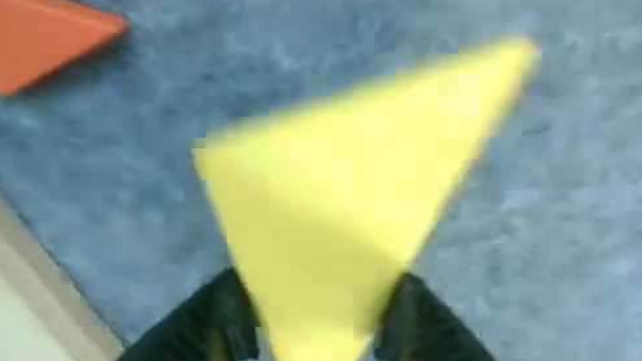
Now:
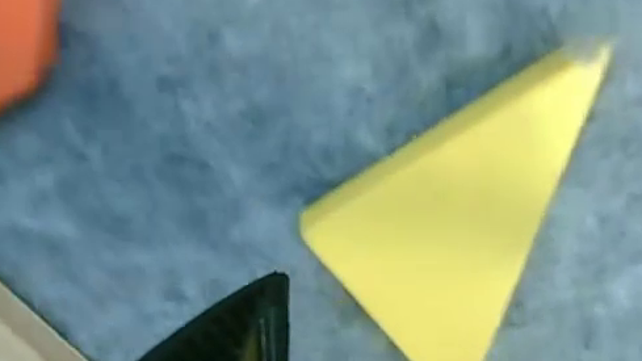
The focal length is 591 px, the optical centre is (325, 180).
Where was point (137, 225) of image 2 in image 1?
[99, 122]
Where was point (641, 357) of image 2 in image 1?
[547, 296]
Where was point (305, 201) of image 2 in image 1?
[239, 110]
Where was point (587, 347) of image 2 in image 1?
[495, 280]
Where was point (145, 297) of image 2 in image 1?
[103, 194]
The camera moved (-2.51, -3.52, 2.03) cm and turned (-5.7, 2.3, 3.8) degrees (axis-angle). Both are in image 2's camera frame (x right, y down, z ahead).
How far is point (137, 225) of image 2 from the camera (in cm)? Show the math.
Match in image 1: (99, 122)
Lens distortion: small
Without the rotation = (99, 122) rotated by (5.7, -2.3, -3.8) degrees = (63, 77)
Parallax in y = 77 - 225 = -148 px
Pixels from centre = 77 - 180 = -103 px
Depth = (focal length * move down - pixels from centre * move ahead) / parallax = (591 * (-3.52) - (-103) * 2.03) / (-148) = (-2080.32 - (-209.09)) / (-148) = -1871.23 / (-148) = 12.6 cm
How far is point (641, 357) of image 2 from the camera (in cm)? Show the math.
Match in image 1: (547, 296)
Lens distortion: small
Without the rotation = (547, 296) rotated by (5.7, -2.3, -3.8) degrees = (523, 221)
Parallax in y = 221 - 357 = -136 px
Pixels from centre = 221 - 180 = 41 px
Depth = (focal length * move down - pixels from centre * move ahead) / parallax = (591 * (-3.52) - 41 * 2.03) / (-136) = (-2080.32 - 83.23) / (-136) = -2163.55 / (-136) = 15.9 cm
